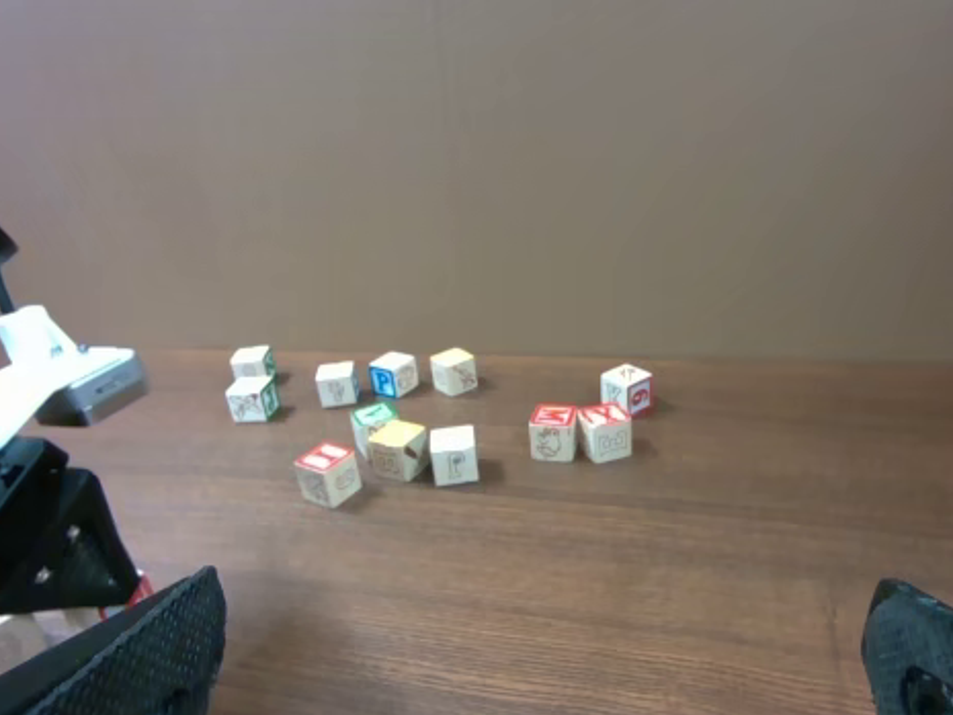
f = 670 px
- the cream cube located at (453, 449) left or right of hand: left
- distance camera to the cream cube located at (453, 449) (mm): 449
- lateral correction for the red-faced cube located at (326, 464): left
